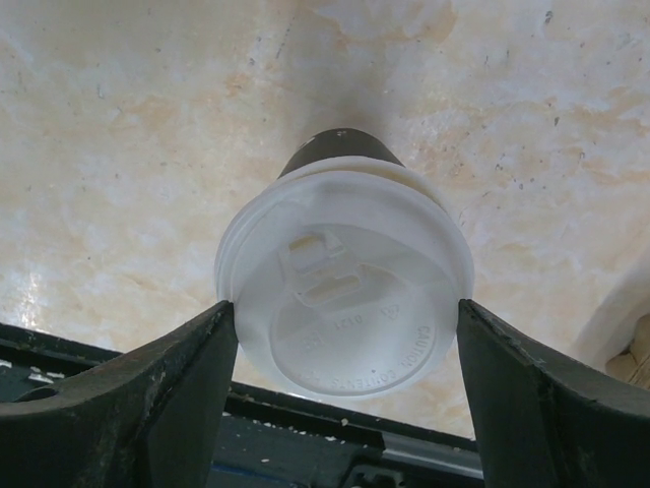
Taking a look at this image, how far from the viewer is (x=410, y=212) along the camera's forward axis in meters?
0.13

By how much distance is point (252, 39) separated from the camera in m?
0.23

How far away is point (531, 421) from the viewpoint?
82 mm

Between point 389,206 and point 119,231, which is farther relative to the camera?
point 119,231

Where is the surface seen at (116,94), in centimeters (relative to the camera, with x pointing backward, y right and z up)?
(-24.4, -11.1, 8.0)

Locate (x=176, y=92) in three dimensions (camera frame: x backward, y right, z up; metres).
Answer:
(-0.243, -0.080, 0.082)

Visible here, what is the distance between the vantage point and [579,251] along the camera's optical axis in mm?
286

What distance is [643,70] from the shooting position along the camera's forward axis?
0.23 m

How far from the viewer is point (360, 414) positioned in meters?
0.36

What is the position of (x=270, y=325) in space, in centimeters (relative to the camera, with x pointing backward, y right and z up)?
(-14.6, -1.7, -2.7)

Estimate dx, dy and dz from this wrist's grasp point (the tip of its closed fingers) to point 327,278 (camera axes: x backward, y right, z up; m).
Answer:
(0.010, -0.007, 0.011)

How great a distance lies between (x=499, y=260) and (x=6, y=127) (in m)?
0.30

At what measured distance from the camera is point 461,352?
137 millimetres

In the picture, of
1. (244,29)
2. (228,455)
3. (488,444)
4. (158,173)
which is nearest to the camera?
(488,444)

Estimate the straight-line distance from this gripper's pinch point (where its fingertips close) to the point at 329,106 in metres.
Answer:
0.14

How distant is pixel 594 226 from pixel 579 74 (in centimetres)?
10.0

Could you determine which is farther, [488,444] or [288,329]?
[288,329]

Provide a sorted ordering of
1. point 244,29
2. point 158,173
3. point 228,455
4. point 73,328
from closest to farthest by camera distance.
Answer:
point 244,29, point 158,173, point 73,328, point 228,455

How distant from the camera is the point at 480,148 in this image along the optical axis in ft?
0.84

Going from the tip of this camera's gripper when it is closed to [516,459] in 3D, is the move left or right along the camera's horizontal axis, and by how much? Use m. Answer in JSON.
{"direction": "right", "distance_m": 0.033}

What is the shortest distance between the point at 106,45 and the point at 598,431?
0.26 m

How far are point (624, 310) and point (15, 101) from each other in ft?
1.36

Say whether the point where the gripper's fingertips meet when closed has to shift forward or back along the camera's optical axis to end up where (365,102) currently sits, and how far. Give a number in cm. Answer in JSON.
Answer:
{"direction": "forward", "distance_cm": 9.5}

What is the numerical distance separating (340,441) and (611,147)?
11.84 inches

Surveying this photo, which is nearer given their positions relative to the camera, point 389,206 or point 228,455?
point 389,206

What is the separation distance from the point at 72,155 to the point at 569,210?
0.30 m

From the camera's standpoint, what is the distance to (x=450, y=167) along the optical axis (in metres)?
0.26
